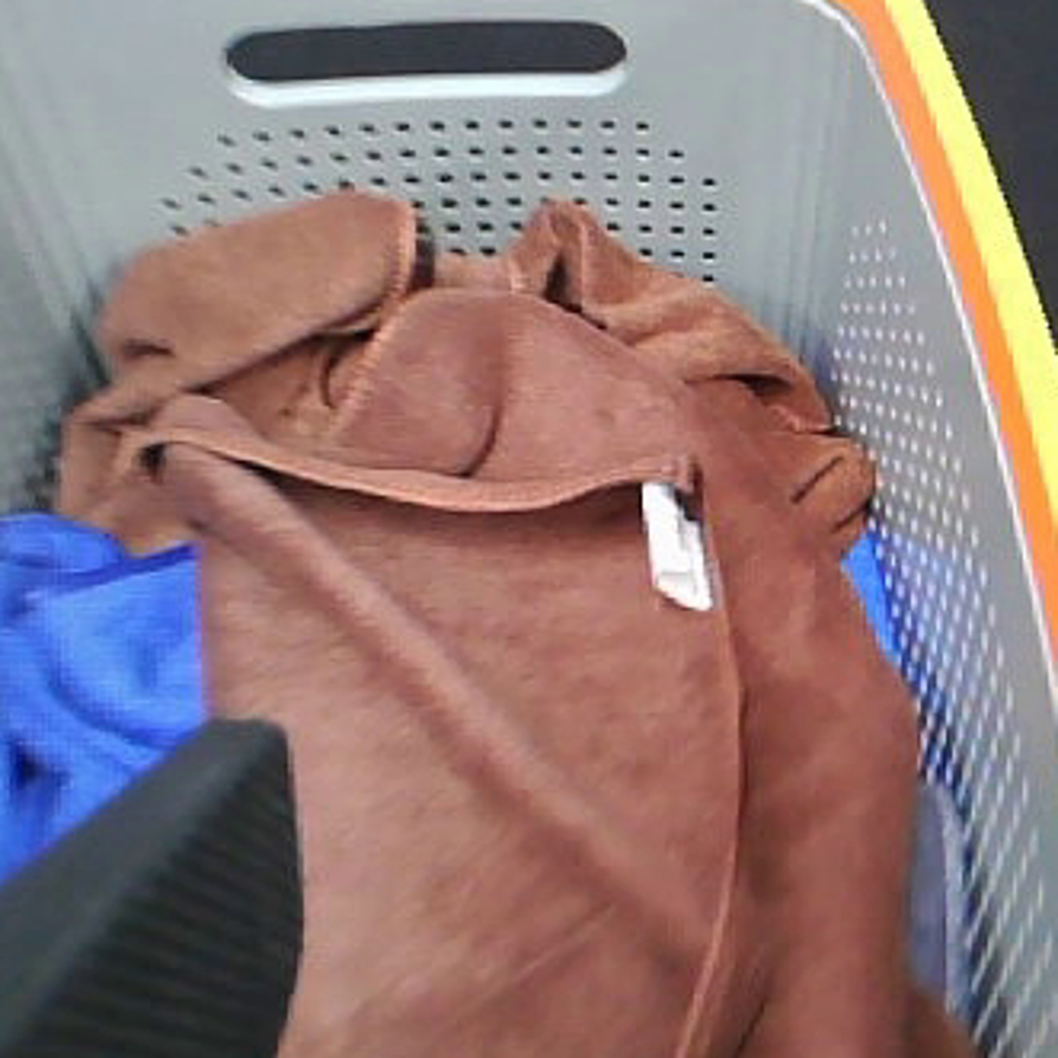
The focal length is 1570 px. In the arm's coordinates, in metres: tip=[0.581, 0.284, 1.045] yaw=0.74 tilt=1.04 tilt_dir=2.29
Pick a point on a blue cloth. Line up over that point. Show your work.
Blue cloth: at (20, 676)
Spot straight below the gripper: below the image
Gap right in the image ≈ -0.162 m
Gap up in the image ≈ 0.143 m
Image right, in the arm's axes = (cos(yaw), sin(yaw)) = (cos(0.74), sin(0.74)) = (0.738, 0.674)
Image up, in the arm's axes = (-sin(yaw), cos(yaw)) = (-0.674, 0.738)
Move = gap right · image right + gap up · image up = -0.162 · (0.738, 0.674) + 0.143 · (-0.674, 0.738) = (-0.216, -0.004) m
New position = tip + move = (0.581, 0.284) + (-0.216, -0.004) = (0.365, 0.280) m
Distance to move = √((-0.216)² + (-0.004)²) = 0.216 m
Lined up to begin with (within 0.02 m)? 0.216 ≥ 0.02, so no
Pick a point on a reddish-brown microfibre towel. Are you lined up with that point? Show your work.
Reddish-brown microfibre towel: at (513, 676)
Spot straight below the gripper: below the image
Gap right in the image ≈ -0.042 m
Gap up in the image ≈ 0.144 m
Image right, in the arm's axes = (cos(yaw), sin(yaw)) = (cos(0.74), sin(0.74)) = (0.738, 0.674)
Image up, in the arm's axes = (-sin(yaw), cos(yaw)) = (-0.674, 0.738)
Move = gap right · image right + gap up · image up = -0.042 · (0.738, 0.674) + 0.144 · (-0.674, 0.738) = (-0.128, 0.078) m
New position = tip + move = (0.581, 0.284) + (-0.128, 0.078) = (0.453, 0.362) m
Distance to move = √((-0.128)² + 0.078²) = 0.150 m
Lined up (within 0.02 m)? 0.150 ≥ 0.02, so no
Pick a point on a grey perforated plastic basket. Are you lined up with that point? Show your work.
Grey perforated plastic basket: at (992, 516)
Spot straight below the gripper: below the image
Gap right in the image ≈ 0.064 m
Gap up in the image ≈ 0.142 m
Image right, in the arm's axes = (cos(yaw), sin(yaw)) = (cos(0.74), sin(0.74)) = (0.738, 0.674)
Image up, in the arm's axes = (-sin(yaw), cos(yaw)) = (-0.674, 0.738)
Move = gap right · image right + gap up · image up = 0.064 · (0.738, 0.674) + 0.142 · (-0.674, 0.738) = (-0.048, 0.148) m
New position = tip + move = (0.581, 0.284) + (-0.048, 0.148) = (0.533, 0.432) m
Distance to move = √((-0.048)² + 0.148²) = 0.156 m
Lined up (within 0.02 m)? 0.156 ≥ 0.02, so no
